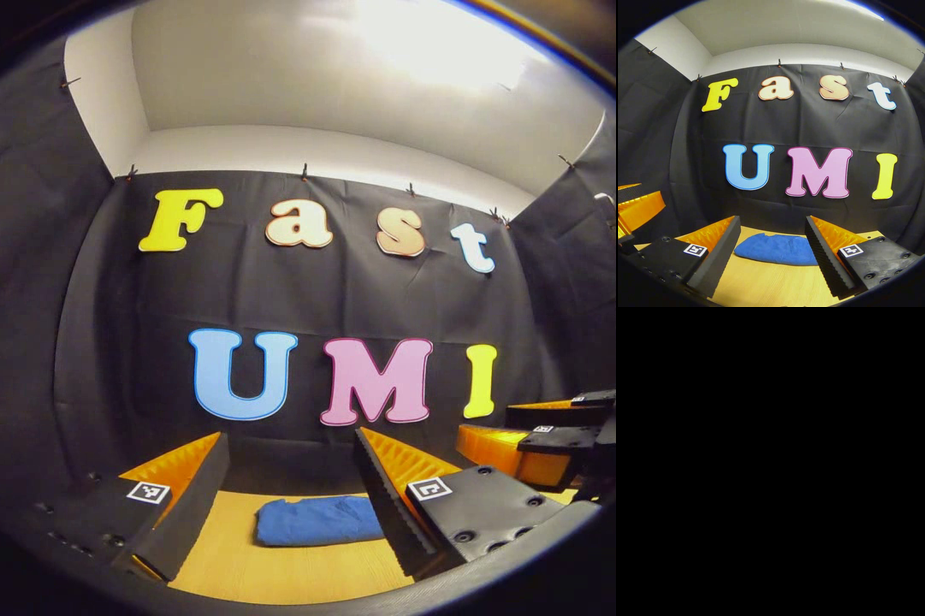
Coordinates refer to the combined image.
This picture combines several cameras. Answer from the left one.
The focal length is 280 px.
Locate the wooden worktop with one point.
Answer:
(287,572)

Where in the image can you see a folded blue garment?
(319, 520)

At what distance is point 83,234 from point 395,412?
1.31 meters

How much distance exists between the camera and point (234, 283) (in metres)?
0.81

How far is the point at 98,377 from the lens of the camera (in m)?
0.64

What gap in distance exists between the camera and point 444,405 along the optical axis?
0.76 meters

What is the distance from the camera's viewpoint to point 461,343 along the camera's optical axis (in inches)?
32.39

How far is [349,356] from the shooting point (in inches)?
30.60

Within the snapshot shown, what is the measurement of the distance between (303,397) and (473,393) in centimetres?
59.5

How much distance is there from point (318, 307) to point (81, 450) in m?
0.94

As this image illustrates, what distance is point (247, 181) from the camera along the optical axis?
93.1cm

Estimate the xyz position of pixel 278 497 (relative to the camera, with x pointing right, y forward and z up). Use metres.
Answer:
(-0.077, 0.640, -0.654)

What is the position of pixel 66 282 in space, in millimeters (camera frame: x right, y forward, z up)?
(-832, 669, 111)

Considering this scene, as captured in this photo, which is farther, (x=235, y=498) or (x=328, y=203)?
(x=328, y=203)

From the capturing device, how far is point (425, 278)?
2.886 ft

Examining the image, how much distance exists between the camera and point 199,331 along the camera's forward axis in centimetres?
75.3

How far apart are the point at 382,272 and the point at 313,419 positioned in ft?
1.86

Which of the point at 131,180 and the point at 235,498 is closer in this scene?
the point at 235,498
